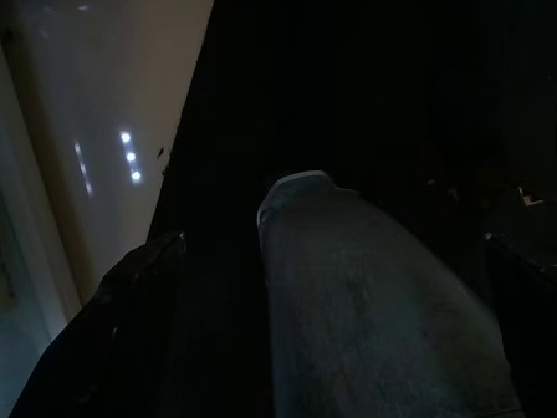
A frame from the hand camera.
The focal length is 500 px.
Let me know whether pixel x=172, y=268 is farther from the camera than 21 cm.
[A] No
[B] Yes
A
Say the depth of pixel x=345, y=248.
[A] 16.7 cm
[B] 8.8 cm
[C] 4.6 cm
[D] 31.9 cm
A
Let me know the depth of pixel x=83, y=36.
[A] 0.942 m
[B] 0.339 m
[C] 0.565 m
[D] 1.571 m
C
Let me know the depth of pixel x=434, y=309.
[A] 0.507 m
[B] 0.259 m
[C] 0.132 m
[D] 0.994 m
C
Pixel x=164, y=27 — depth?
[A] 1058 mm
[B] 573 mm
B
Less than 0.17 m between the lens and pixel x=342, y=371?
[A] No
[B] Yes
B
